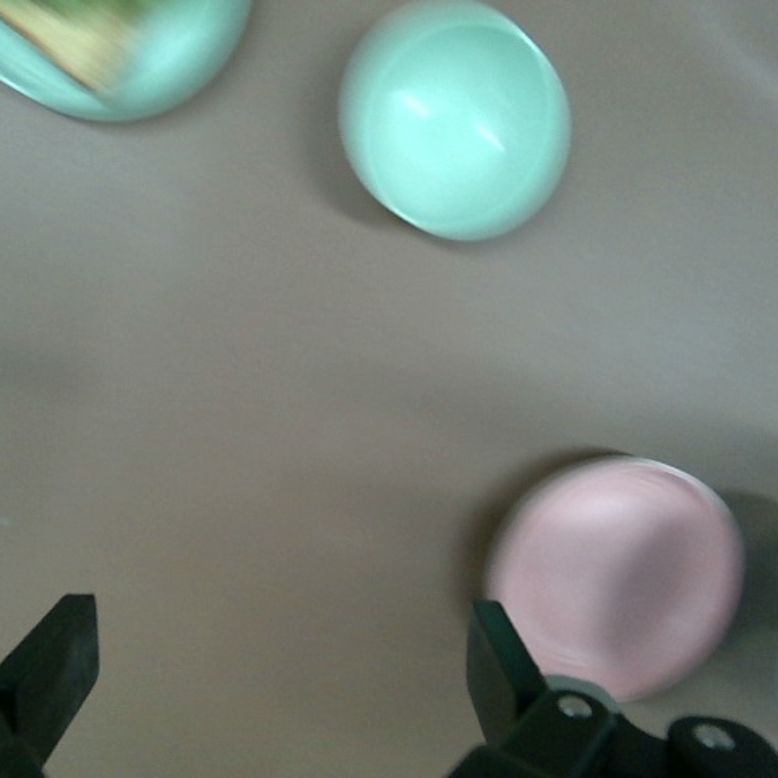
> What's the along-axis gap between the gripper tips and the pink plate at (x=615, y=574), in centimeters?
31.5 cm.
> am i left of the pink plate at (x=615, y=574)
Yes.
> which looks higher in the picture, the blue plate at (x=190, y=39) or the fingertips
The blue plate at (x=190, y=39).
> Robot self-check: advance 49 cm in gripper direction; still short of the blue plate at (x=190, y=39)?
No.
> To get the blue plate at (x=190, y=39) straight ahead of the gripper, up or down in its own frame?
Up.
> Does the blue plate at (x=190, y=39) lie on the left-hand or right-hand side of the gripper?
Left.
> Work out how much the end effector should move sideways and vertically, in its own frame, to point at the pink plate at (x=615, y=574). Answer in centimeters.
Right 23.7 cm / down 10.5 cm.
